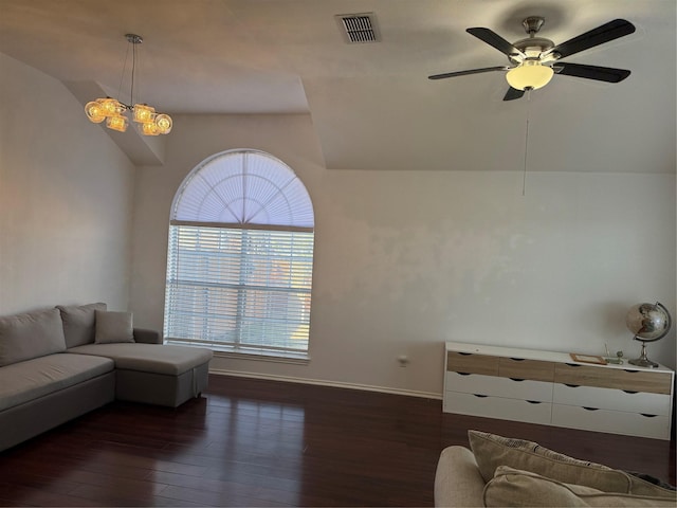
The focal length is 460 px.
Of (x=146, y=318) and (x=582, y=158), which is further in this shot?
(x=146, y=318)

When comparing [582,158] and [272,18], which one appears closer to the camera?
[272,18]

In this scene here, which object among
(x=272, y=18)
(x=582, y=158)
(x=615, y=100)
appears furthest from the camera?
(x=582, y=158)

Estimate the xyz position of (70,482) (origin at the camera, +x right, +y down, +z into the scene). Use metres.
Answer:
(-1.68, 1.43, 2.89)

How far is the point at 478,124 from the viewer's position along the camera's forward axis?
4.30 metres

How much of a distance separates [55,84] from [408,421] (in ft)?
15.4

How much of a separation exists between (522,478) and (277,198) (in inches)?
178

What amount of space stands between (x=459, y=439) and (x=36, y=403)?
3313 millimetres

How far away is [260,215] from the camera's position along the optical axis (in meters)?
5.55

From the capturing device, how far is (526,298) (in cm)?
483

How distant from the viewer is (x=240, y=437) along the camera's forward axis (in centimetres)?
368

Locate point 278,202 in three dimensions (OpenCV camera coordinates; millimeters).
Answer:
(-713, -612, 5496)

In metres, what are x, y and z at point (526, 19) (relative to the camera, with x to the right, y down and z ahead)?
(1.15, -1.43, 2.82)

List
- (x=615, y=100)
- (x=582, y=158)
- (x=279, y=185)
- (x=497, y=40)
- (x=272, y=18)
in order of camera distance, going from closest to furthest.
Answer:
(x=497, y=40) < (x=272, y=18) < (x=615, y=100) < (x=582, y=158) < (x=279, y=185)

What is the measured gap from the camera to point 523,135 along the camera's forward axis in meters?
4.36

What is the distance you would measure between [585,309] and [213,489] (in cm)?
389

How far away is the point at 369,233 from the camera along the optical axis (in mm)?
5172

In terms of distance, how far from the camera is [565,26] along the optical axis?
2916 millimetres

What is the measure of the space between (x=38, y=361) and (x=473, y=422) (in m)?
3.87

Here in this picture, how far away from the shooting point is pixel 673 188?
15.0 feet

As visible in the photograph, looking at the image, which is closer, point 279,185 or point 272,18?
point 272,18

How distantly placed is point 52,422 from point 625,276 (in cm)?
531

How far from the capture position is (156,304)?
5684mm
